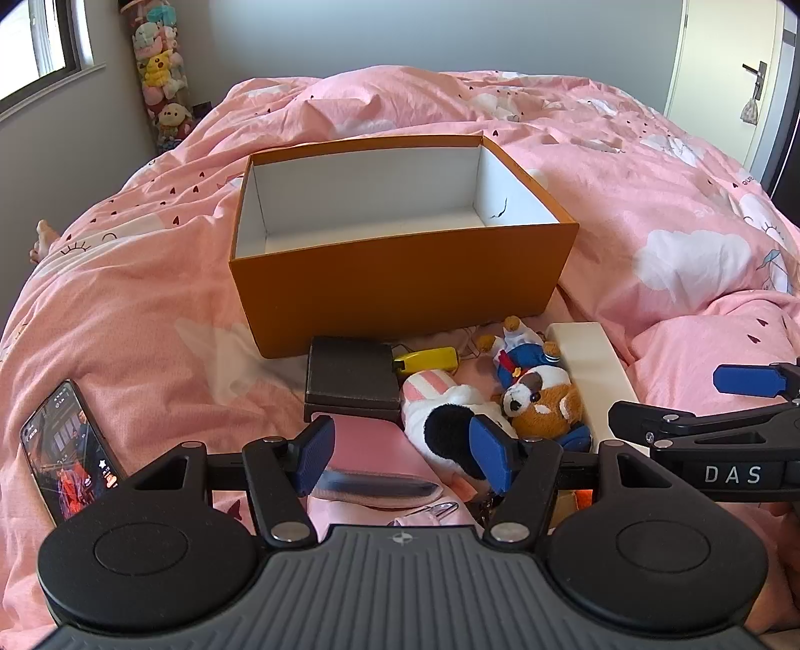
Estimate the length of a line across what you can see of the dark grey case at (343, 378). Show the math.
True span: about 7.2 cm
Edges: (306, 377), (397, 381)
Apparent span = sqrt((397 - 306)^2 + (381 - 377)^2) = 91 px
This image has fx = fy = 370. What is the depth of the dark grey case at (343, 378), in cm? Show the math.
Depth = focal length * true span / apparent span = 370 * 7.2 / 91 = 29.3 cm
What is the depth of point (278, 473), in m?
0.081
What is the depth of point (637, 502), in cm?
6.0
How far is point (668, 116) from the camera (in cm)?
174.8
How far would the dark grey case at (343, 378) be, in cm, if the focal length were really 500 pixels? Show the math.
Depth = focal length * true span / apparent span = 500 * 7.2 / 91 = 39.6 cm
